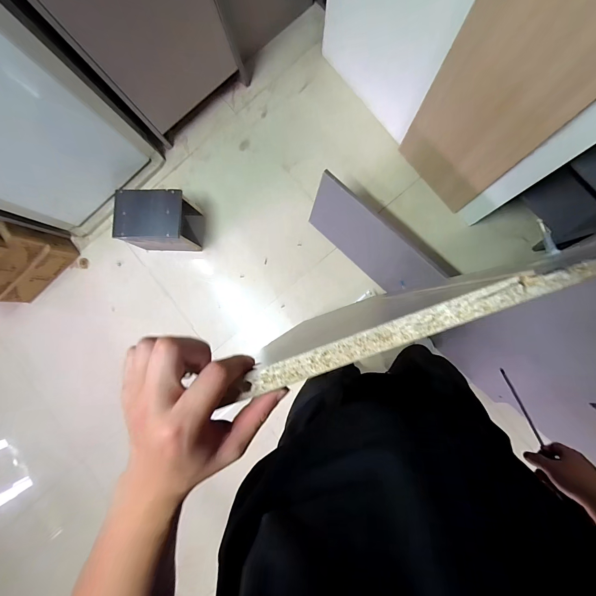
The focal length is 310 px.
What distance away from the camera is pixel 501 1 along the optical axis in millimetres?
699

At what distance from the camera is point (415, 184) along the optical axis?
51.64 inches

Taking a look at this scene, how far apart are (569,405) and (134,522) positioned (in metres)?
1.236

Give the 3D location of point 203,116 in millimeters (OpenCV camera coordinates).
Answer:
(-434, -833, 1406)

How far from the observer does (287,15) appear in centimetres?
131.2

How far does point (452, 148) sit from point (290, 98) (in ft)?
2.408

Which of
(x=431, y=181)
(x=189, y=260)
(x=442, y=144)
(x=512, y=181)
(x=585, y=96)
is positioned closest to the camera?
(x=585, y=96)

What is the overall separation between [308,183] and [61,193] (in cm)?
111.7

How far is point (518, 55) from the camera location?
73.9 centimetres

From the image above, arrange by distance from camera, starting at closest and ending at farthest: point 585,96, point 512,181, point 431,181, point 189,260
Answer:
point 585,96
point 512,181
point 431,181
point 189,260

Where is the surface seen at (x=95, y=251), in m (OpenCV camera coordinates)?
(-0.925, -0.214, 1.398)

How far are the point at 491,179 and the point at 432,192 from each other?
27.2 centimetres

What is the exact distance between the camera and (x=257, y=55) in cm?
133.1

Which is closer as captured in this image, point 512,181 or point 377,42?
point 512,181

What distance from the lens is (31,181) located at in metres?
1.290

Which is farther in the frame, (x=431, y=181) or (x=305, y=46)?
(x=305, y=46)

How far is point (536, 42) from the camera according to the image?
2.279 ft

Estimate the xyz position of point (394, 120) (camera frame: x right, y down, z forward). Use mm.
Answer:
(411, -754, 1299)

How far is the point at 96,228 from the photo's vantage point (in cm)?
139.7

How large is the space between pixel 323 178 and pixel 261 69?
720mm

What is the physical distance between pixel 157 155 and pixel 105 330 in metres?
0.843

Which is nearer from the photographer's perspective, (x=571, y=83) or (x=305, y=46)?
(x=571, y=83)

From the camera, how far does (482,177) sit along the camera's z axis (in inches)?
41.99
